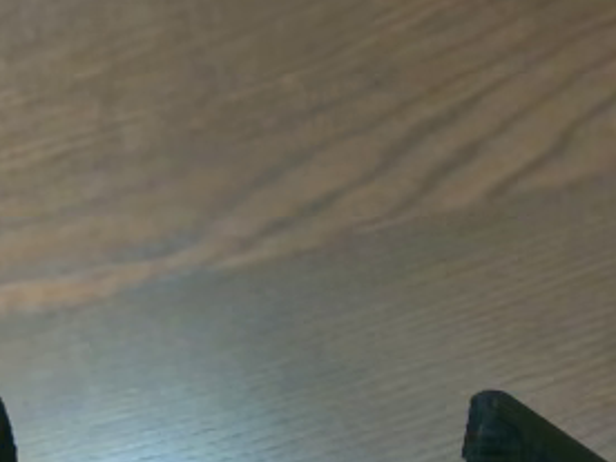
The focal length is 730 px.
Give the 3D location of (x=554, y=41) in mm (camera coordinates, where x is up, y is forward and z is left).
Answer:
(95, 371, -122)

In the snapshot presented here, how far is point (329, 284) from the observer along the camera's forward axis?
0.368 metres

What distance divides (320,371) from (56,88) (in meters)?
0.199

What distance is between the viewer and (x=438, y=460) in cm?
36.8

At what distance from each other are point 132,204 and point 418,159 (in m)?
0.147

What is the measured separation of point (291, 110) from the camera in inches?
14.51

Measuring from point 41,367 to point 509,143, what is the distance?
0.263 meters

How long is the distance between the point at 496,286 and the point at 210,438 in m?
0.160

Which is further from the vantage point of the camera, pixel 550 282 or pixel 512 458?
pixel 550 282

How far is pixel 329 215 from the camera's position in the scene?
1.209 ft

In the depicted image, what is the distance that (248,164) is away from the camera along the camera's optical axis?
14.49 inches

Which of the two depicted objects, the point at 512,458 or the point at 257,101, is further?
the point at 257,101

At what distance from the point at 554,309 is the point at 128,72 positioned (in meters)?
0.244

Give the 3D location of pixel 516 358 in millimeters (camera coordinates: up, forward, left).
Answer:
(-61, 370, -100)

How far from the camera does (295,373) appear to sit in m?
0.367

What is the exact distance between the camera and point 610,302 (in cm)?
37.1

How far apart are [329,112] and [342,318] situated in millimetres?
103

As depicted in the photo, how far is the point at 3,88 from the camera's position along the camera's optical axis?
36.6 centimetres

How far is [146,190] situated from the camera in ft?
1.203

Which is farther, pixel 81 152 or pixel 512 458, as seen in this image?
pixel 81 152

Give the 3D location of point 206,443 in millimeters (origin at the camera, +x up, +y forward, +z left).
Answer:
(-106, 366, 52)
